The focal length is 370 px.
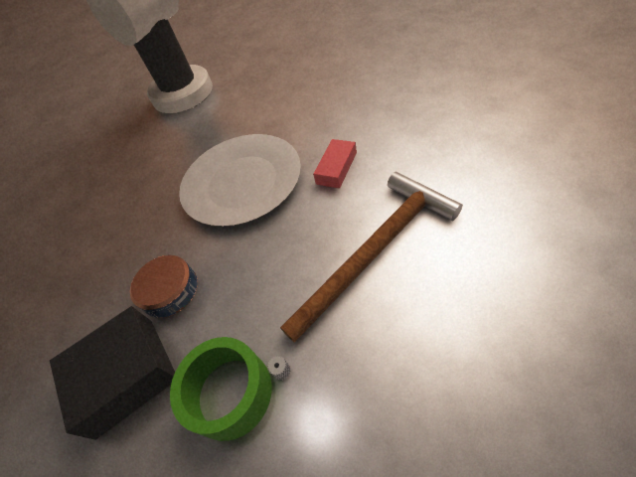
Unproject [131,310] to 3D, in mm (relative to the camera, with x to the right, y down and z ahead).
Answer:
(-235, 91, 471)

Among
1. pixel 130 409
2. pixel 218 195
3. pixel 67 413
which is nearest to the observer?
pixel 67 413

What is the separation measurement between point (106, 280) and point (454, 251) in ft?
1.678

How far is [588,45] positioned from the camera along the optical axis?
2.278 ft

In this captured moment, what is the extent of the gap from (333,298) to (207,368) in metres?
0.172

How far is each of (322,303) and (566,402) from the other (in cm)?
27.1

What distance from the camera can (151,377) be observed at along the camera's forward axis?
1.392 ft

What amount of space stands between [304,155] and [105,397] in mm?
456

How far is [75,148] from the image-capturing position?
2.632ft

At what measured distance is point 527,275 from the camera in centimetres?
45.7

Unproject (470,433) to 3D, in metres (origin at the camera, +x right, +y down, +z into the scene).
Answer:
(0.152, 0.194, 0.372)

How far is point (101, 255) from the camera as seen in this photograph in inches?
23.77

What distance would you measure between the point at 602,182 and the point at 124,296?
0.696 m

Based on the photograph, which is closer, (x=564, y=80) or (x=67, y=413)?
(x=67, y=413)

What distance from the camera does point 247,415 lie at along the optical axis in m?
0.384

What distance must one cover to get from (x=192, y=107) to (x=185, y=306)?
486 millimetres

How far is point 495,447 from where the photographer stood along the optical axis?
0.362 m

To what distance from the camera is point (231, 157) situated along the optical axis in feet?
2.230

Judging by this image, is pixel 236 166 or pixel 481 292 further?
pixel 236 166

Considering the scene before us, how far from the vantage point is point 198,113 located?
2.609 ft

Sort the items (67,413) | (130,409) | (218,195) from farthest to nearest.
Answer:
1. (218,195)
2. (130,409)
3. (67,413)

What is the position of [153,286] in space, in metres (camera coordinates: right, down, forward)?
(-0.222, 0.065, 0.505)
